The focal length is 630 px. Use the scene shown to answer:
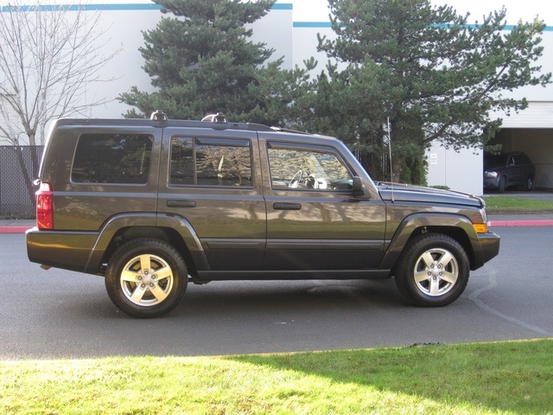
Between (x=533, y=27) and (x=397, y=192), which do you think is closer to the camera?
(x=397, y=192)

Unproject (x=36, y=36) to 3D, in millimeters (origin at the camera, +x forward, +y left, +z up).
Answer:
(20062, 7635, 5434)

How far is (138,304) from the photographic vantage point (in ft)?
21.2

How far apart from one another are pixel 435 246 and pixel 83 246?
3769 millimetres

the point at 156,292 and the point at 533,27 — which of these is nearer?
the point at 156,292

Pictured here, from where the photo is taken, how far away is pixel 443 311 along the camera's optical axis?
6941mm

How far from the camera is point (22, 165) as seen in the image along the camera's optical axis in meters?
18.9

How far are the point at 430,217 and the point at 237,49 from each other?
49.2 feet

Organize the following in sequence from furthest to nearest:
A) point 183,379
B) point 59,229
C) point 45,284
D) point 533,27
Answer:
point 533,27 → point 45,284 → point 59,229 → point 183,379

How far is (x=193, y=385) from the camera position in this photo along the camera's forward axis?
3951 mm

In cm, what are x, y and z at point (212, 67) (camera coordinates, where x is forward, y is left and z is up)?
(1967, 201, 436)

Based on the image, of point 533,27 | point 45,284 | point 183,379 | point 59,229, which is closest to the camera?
point 183,379

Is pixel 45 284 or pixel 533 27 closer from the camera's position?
pixel 45 284

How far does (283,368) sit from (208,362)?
1.89ft

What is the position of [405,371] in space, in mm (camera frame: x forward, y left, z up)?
(4320, -886, -1123)

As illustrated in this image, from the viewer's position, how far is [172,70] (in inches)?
817

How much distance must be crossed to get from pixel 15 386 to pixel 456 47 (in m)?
17.1

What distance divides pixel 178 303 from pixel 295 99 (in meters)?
12.7

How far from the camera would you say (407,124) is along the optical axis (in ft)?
60.3

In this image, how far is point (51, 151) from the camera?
6383 millimetres

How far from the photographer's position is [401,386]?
156 inches

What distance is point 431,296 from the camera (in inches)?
278

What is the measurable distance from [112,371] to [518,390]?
262 centimetres
